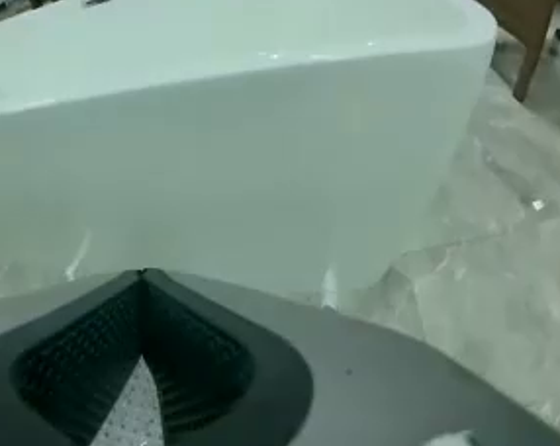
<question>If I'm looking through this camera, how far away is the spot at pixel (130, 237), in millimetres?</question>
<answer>Approximately 488 mm.</answer>
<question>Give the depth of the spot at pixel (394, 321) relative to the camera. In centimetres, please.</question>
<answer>Approximately 68.1 cm.</answer>
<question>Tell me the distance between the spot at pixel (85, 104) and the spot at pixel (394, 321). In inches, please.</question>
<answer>Approximately 27.6 in.</answer>
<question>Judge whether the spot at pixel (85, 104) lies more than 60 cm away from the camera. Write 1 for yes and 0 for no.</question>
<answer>0</answer>
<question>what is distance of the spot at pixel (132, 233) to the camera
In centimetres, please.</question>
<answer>Approximately 47.9 cm.</answer>
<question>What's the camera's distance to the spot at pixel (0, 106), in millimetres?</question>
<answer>Approximately 236 mm.</answer>
